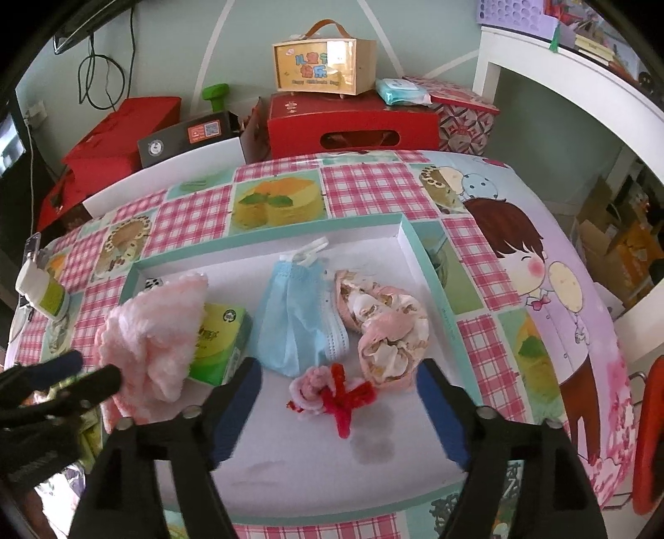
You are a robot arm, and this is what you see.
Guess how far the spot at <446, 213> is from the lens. 10.8 inches
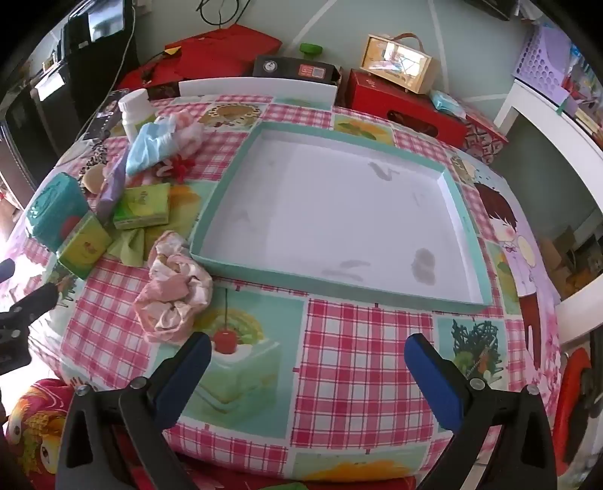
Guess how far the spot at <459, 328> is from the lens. 7.7 inches
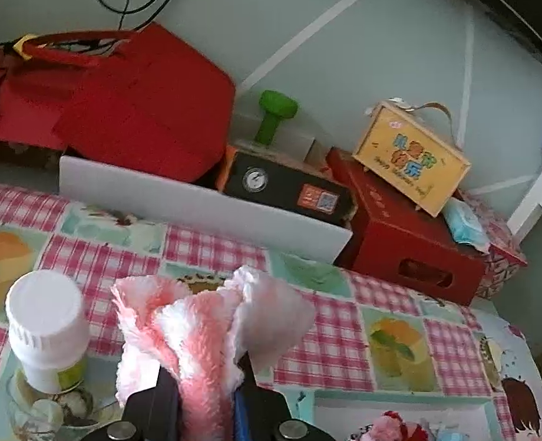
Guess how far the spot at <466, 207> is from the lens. 28.2 inches
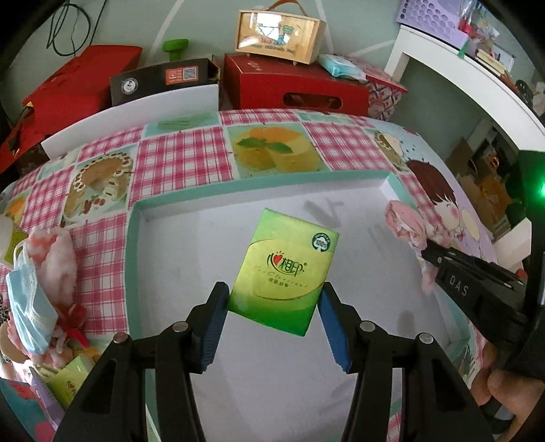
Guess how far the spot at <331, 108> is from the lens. 16.3 inches
